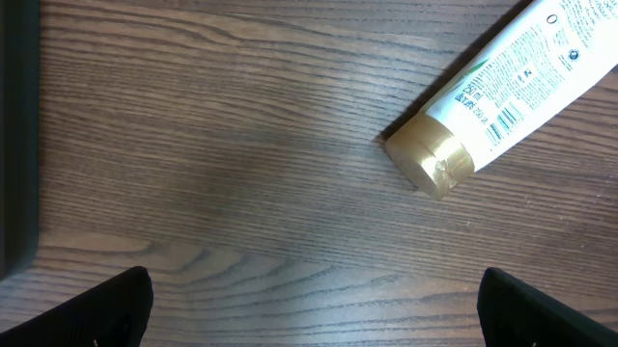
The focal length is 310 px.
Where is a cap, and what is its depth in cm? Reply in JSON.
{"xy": [428, 153], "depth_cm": 17.1}
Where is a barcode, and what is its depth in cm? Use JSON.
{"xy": [509, 119], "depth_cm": 17.1}
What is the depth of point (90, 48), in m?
0.211
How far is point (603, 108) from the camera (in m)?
0.209
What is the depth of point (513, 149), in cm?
21.4
